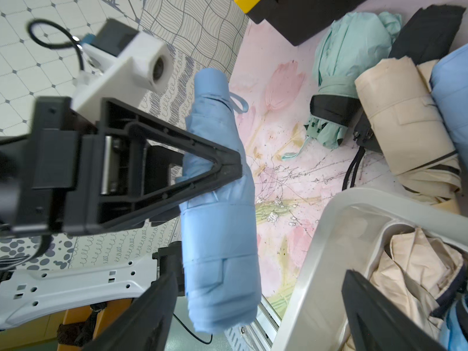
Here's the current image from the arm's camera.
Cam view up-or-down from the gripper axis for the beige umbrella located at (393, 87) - up
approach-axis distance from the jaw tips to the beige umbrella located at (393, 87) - 14 cm
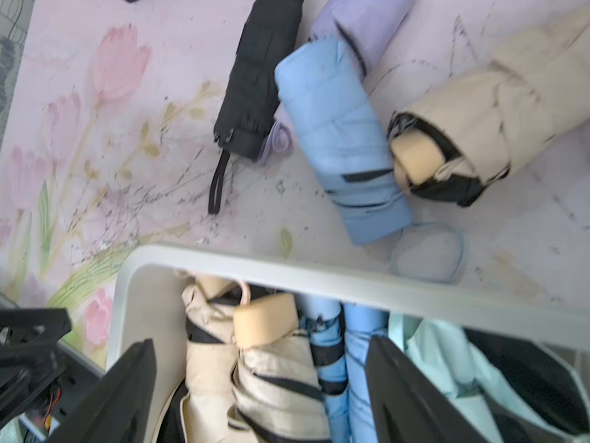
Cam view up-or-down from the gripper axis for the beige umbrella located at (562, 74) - up
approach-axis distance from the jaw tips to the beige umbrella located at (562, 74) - 14 cm
